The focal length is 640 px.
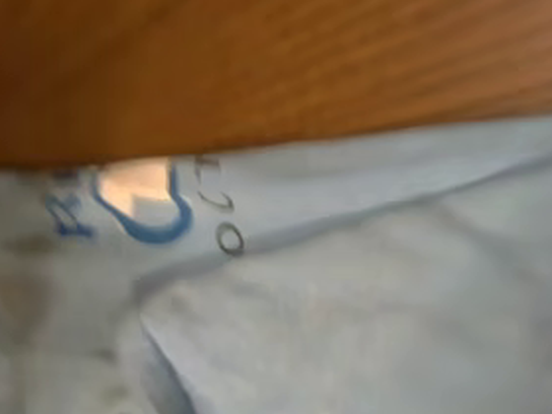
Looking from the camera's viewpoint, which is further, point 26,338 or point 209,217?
point 26,338

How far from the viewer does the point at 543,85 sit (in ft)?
0.629

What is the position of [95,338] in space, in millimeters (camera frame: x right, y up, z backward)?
(-96, -70, -334)

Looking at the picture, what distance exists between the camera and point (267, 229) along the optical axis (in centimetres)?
26.1

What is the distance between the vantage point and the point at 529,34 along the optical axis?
192 mm

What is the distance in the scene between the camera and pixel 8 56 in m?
0.348

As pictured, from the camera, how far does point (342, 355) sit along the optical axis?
0.249m

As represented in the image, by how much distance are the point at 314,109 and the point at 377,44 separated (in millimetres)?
33

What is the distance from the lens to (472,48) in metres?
0.202

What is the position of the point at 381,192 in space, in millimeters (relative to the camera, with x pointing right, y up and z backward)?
(37, 5, -227)

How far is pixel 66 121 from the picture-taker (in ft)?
1.078

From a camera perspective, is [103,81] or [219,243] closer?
[219,243]

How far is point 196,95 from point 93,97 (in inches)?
2.68

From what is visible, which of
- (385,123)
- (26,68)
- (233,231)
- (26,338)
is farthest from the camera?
(26,338)

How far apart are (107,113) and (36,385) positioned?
6.95 inches

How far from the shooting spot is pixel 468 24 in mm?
202

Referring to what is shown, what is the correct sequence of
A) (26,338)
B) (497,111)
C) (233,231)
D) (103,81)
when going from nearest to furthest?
(497,111) → (233,231) → (103,81) → (26,338)

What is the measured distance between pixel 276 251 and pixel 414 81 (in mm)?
87

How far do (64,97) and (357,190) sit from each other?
0.568 ft

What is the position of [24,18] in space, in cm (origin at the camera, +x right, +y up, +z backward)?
(-13.0, 9.7, -33.4)

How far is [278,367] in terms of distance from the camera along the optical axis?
10.53 inches

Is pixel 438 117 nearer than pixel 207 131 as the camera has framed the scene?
Yes

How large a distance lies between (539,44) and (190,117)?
142mm
